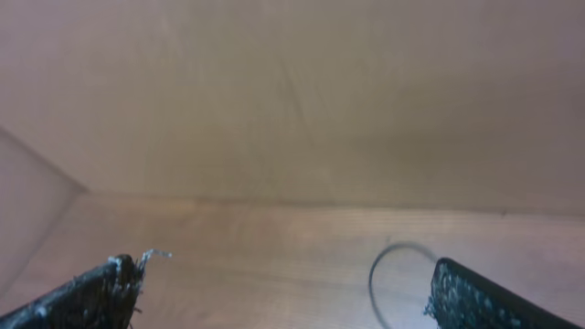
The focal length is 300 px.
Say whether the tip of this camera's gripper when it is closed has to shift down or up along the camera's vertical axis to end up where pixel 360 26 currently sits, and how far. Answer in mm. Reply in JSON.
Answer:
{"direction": "up", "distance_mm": 183}

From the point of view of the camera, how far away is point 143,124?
1.902 feet

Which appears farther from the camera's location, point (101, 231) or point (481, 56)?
point (101, 231)

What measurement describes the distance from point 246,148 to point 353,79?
0.254 meters

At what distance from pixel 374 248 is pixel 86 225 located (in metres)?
0.824

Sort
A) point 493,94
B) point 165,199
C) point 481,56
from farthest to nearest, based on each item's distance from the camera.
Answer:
point 165,199, point 493,94, point 481,56

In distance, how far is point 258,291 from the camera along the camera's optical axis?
570 mm

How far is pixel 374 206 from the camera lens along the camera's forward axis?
59.9 cm

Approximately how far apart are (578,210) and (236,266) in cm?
60.5

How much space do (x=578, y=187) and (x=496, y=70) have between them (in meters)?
0.258

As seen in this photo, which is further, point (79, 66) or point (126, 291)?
point (79, 66)

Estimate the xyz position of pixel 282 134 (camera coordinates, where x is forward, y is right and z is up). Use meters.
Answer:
(0.500, -0.012, 0.048)

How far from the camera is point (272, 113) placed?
46.5 cm

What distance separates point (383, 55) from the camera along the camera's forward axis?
0.340 m

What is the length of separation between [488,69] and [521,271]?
0.328 m

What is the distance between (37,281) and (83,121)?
1.646ft

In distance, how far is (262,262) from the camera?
23.80 inches

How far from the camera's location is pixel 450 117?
1.264 ft

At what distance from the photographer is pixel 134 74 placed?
0.470m

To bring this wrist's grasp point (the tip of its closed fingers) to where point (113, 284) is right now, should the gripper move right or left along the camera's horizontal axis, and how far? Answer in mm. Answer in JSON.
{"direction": "left", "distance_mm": 46}

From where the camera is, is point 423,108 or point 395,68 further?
point 423,108

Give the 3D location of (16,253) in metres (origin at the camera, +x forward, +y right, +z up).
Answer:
(0.843, -0.782, -0.259)

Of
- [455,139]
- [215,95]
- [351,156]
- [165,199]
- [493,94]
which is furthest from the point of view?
[165,199]

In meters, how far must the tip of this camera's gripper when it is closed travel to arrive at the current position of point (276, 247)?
0.541

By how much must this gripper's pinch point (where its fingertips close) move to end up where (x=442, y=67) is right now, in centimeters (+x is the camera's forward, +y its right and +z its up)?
(23.8, 17.3, 14.3)

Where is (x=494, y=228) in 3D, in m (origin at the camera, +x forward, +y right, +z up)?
(0.500, 0.347, -0.112)

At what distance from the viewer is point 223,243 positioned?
0.668 m
